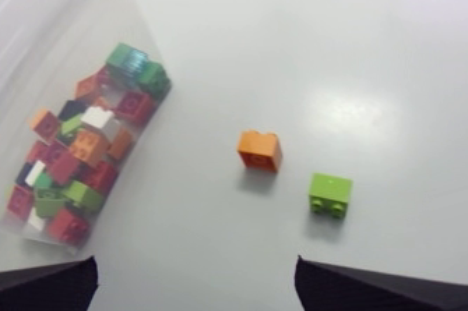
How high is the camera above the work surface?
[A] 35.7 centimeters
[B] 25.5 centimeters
B
